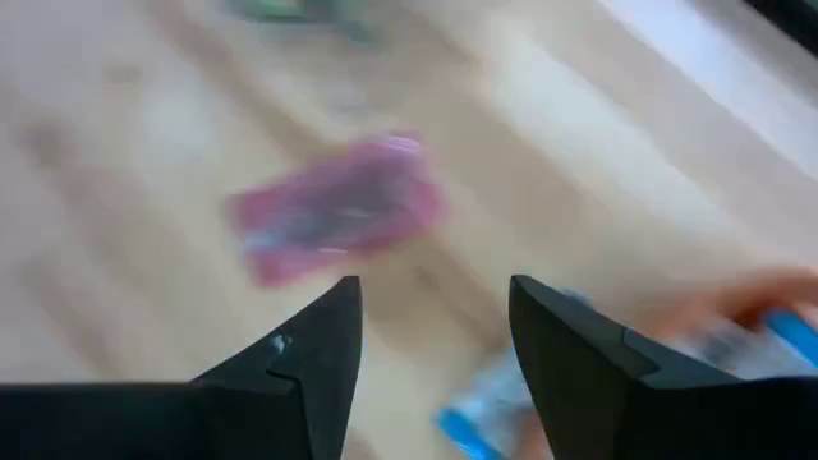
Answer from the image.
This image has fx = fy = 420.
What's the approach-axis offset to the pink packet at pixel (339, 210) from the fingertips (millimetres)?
Still 123 millimetres.

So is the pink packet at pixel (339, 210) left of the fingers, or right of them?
Should be left.

